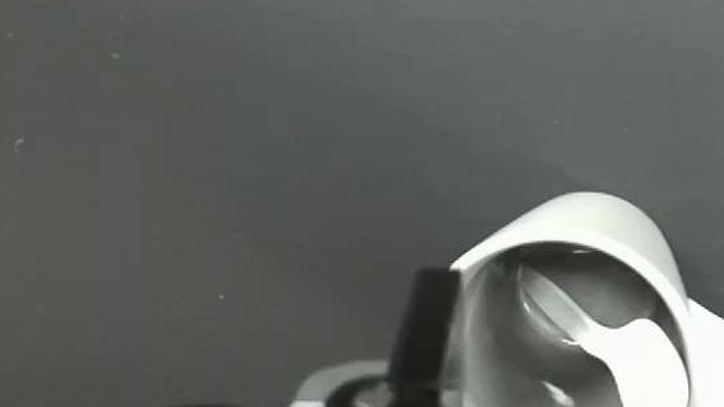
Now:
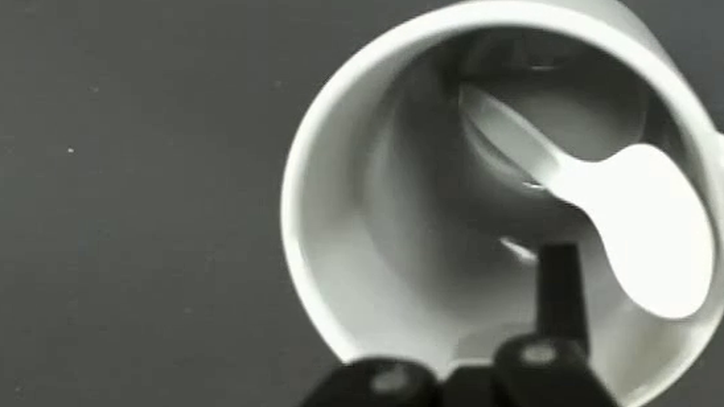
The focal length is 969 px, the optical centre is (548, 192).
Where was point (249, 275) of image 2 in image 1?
hidden
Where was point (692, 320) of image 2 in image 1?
out of view
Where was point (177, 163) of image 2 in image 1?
[301, 309]
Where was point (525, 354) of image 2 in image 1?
on the gripper
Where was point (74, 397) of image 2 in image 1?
out of view
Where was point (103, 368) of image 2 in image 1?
out of view
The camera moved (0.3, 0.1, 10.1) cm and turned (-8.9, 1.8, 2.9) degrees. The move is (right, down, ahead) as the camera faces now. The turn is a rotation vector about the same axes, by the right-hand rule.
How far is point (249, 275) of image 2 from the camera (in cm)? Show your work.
Match in image 1: hidden, so can't triangulate
Depth by eye ≈ 32.8 cm
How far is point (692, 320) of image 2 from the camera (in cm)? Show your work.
Match in image 1: out of view, so can't triangulate
Depth by eye ≈ 18.1 cm
